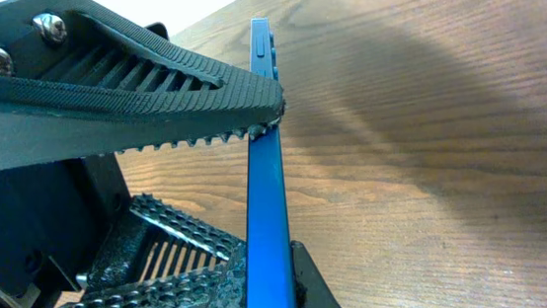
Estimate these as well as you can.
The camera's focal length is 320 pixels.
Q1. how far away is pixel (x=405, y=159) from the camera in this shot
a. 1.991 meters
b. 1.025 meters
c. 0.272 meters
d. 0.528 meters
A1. c

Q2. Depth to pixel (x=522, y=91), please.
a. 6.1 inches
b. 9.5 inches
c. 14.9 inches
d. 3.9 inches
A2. b

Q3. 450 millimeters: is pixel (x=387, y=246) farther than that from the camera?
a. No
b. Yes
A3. a

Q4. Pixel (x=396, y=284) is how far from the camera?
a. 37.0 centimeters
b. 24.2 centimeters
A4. b

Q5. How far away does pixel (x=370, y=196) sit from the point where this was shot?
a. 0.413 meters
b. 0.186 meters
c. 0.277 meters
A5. c

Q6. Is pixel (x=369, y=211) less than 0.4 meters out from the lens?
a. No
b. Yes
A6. b

